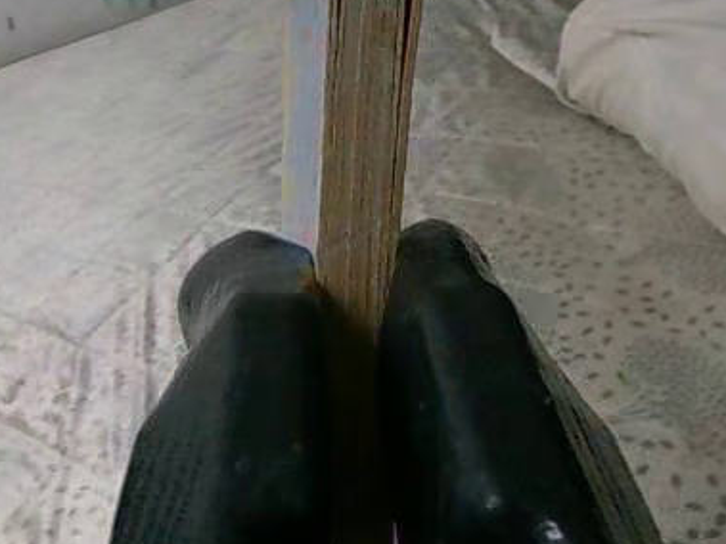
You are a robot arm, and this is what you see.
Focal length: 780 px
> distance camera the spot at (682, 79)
63.5 centimeters.
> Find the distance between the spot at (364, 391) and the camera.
8.3 centimeters.
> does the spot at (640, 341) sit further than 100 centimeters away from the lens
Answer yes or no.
No.
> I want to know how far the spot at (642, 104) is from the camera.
68.6 centimeters.
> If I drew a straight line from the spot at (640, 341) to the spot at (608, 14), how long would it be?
32.7 centimeters.
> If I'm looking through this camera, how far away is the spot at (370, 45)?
7.7 centimeters.
